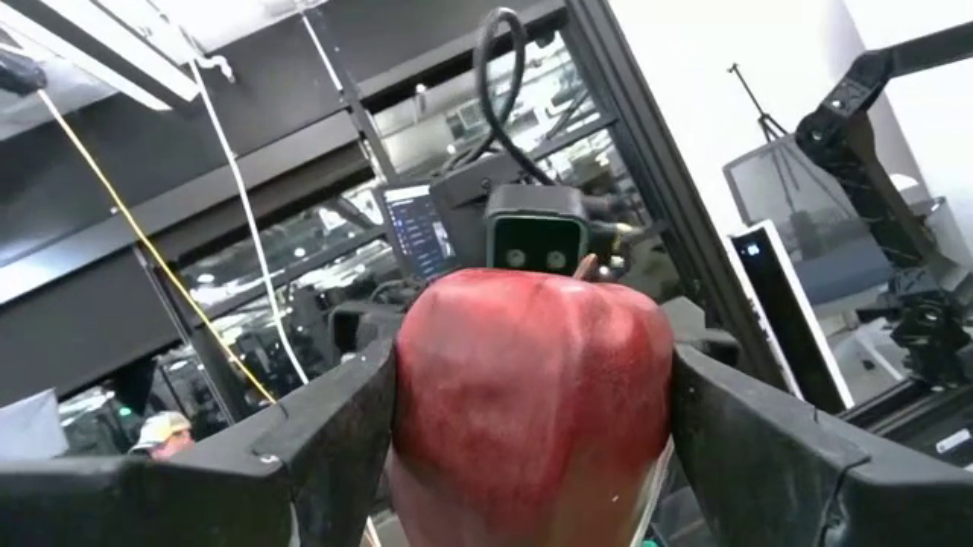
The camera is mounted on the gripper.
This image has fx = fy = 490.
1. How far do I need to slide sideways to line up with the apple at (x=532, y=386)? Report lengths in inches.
0.1 inches left
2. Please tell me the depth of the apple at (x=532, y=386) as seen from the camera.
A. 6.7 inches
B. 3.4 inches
B
